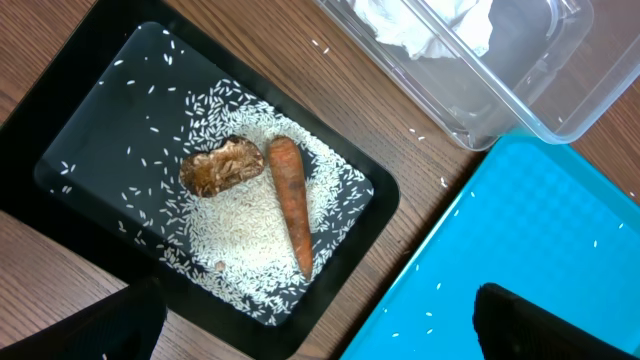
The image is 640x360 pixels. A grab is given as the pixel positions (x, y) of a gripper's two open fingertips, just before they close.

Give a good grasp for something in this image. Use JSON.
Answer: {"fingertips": [[269, 214], [318, 205]]}

